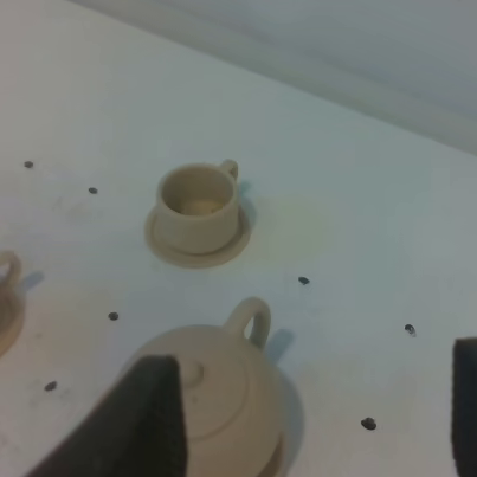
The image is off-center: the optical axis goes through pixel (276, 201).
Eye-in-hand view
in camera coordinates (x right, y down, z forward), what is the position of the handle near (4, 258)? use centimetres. (-16.5, 3.6, 43.5)
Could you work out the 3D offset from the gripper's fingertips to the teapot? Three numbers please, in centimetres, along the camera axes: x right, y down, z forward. (-2.5, 6.9, 21.9)
